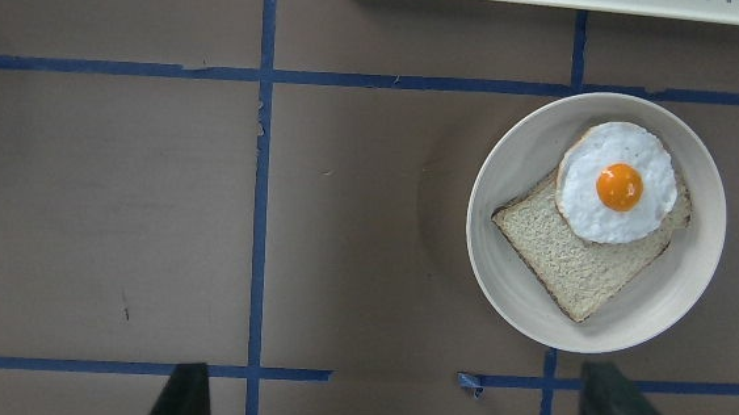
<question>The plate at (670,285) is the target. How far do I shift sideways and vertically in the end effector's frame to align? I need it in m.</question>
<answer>0.246 right, then 0.075 down</answer>
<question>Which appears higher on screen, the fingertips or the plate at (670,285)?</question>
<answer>the plate at (670,285)</answer>
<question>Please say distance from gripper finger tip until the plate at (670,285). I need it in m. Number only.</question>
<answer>0.404</answer>
